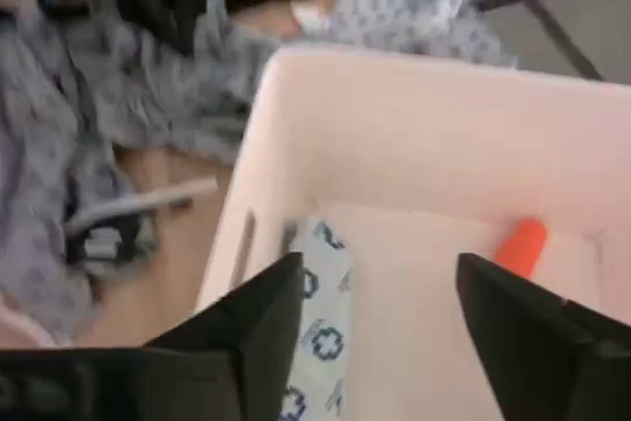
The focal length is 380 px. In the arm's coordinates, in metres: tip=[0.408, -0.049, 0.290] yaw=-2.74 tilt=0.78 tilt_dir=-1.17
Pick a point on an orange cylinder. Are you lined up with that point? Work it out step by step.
Orange cylinder: at (521, 246)
Where the gripper would land if it went straight down: (368, 349)
Error right in the picture ≈ 0.164 m
Error up in the picture ≈ 0.102 m
Picture right, in the arm's axes = (cos(yaw), sin(yaw)) = (cos(-2.74), sin(-2.74)) = (-0.920, -0.391)
Picture up, in the arm's axes = (-sin(yaw), cos(yaw)) = (0.391, -0.920)
Move = error right · picture right + error up · picture up = 0.164 · (-0.920, -0.391) + 0.102 · (0.391, -0.920) = (-0.111, -0.158) m
Goal = tip + move = (0.408, -0.049) + (-0.111, -0.158) = (0.297, -0.207) m
Distance to move = √((-0.111)² + (-0.158)²) = 0.193 m
Lined up (within 0.02 m)? 0.193 ≥ 0.02, so no
